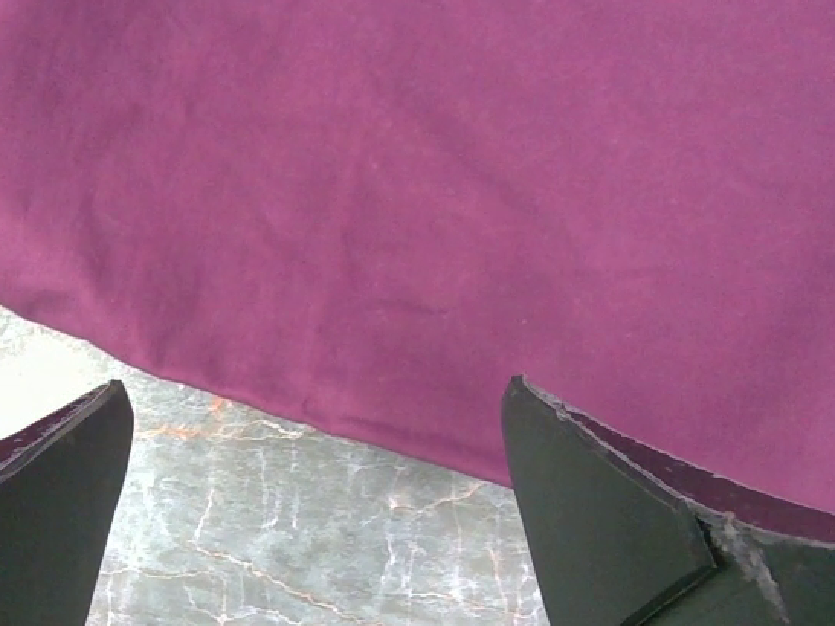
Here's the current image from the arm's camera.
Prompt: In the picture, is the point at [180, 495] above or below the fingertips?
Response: Below.

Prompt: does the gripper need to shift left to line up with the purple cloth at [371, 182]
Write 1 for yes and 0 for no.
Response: 0

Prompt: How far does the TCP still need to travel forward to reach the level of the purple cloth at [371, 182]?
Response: 145 mm.

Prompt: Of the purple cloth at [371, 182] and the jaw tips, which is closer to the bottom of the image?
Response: The jaw tips.

